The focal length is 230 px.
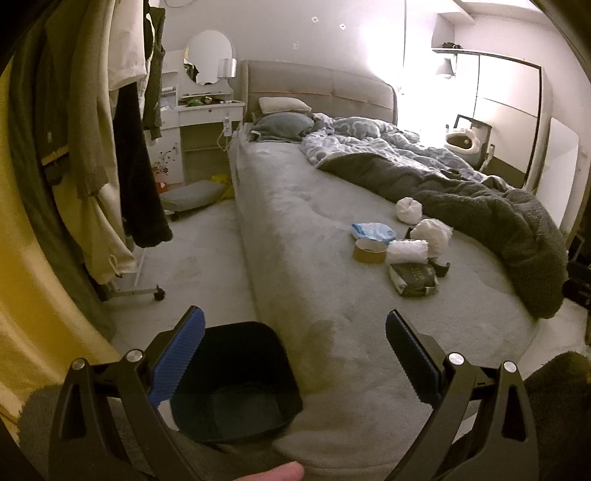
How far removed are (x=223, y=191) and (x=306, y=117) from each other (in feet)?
2.484

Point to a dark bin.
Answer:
(236, 381)

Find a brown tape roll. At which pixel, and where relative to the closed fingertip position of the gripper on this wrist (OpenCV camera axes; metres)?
(369, 251), offset (0.118, -0.024, 0.206)

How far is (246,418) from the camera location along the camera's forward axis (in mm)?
447

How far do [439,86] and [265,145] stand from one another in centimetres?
232.2

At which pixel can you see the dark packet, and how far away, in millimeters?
(413, 278), 289 millimeters

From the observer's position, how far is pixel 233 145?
1435 millimetres

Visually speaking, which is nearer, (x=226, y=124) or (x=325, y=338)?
(x=325, y=338)

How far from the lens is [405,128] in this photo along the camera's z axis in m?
2.011

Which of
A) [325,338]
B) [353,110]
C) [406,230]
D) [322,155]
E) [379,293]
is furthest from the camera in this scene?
[353,110]

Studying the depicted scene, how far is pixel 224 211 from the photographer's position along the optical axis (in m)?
1.379

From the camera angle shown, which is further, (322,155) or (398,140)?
(398,140)

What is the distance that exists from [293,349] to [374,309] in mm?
142

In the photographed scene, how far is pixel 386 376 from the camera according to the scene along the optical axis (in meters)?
0.200

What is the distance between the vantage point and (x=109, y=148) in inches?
13.79

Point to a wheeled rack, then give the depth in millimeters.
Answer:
[136,291], 713 millimeters

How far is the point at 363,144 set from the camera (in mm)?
1196

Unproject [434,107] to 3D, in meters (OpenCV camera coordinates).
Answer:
(1.571, -1.533, 1.815)

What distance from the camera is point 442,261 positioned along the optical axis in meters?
0.358

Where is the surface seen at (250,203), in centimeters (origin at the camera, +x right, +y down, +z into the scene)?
(-15.5, -15.0, 80.1)

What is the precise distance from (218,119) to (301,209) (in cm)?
133.5
